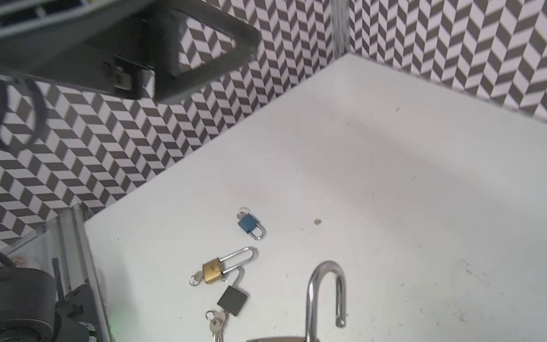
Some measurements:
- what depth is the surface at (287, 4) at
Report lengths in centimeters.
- 69.3 cm
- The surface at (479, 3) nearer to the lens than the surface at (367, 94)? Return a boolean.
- true
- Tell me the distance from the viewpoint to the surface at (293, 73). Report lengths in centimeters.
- 78.3 cm
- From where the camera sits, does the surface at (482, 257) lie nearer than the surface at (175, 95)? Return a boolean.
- false
